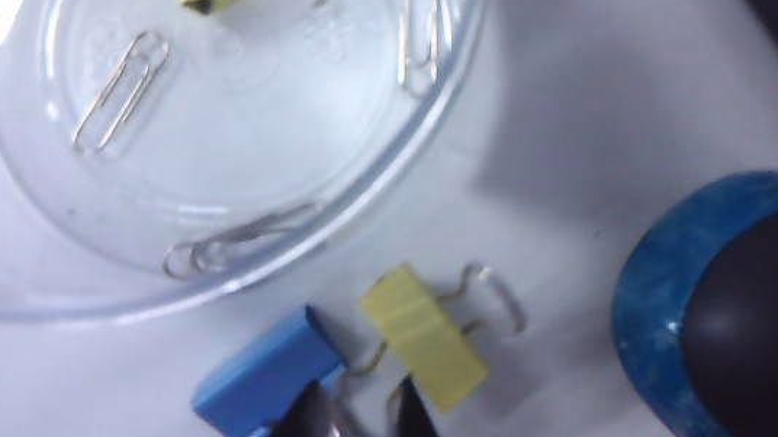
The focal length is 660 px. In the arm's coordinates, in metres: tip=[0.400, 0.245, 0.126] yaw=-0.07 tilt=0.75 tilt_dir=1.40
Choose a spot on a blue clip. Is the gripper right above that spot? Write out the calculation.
Blue clip: at (267, 381)
Spot straight below the gripper: (366, 353)
Error right in the image ~ -0.018 m
Error up in the image ~ -0.004 m
Image right, in the arm's axes = (cos(yaw), sin(yaw)) = (cos(-0.07), sin(-0.07)) = (0.998, -0.070)
Image up, in the arm's axes = (-sin(yaw), cos(yaw)) = (0.070, 0.998)
Move = error right * image right + error up * image up = -0.018 * (0.998, -0.070) + (-0.004) * (0.070, 0.998) = (-0.018, -0.003) m
New position = tip + move = (0.400, 0.245) + (-0.018, -0.003) = (0.382, 0.242) m
Length of the move = sqrt((-0.018)**2 + (-0.003)**2) = 0.018 m
Lined up (within 0.02 m)? 0.018 < 0.02, so yes
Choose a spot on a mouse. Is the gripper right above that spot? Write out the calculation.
Mouse: at (761, 324)
Spot straight below the gripper: (366, 353)
Error right in the image ~ 0.062 m
Error up in the image ~ 0.009 m
Image right, in the arm's axes = (cos(yaw), sin(yaw)) = (cos(-0.07), sin(-0.07)) = (0.998, -0.070)
Image up, in the arm's axes = (-sin(yaw), cos(yaw)) = (0.070, 0.998)
Move = error right * image right + error up * image up = 0.062 * (0.998, -0.070) + 0.009 * (0.070, 0.998) = (0.063, 0.005) m
New position = tip + move = (0.400, 0.245) + (0.063, 0.005) = (0.463, 0.250) m
Length of the move = sqrt(0.063**2 + 0.005**2) = 0.063 m
Lined up (within 0.02 m)? 0.063 >= 0.02, so no
